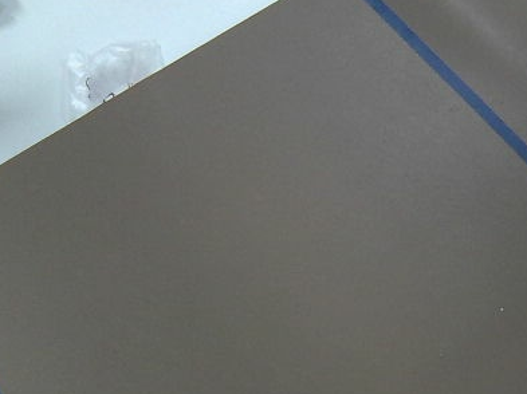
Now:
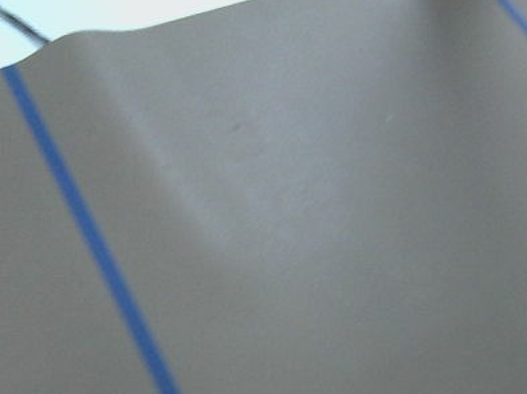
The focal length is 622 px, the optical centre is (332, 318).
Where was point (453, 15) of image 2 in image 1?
out of view
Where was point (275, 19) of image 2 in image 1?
out of view
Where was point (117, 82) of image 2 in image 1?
out of view
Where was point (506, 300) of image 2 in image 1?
out of view
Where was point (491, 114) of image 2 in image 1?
out of view
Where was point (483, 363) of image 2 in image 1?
out of view
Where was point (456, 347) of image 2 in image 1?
out of view
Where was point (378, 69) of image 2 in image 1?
out of view
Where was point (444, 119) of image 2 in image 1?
out of view
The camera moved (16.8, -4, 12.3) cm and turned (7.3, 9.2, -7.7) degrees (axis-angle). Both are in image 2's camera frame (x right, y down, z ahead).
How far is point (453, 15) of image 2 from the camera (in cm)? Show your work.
Same point in image 1: out of view, so can't triangulate
Depth ≈ 50.0 cm
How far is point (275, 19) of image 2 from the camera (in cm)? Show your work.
Same point in image 1: out of view, so can't triangulate
Depth ≈ 47.2 cm
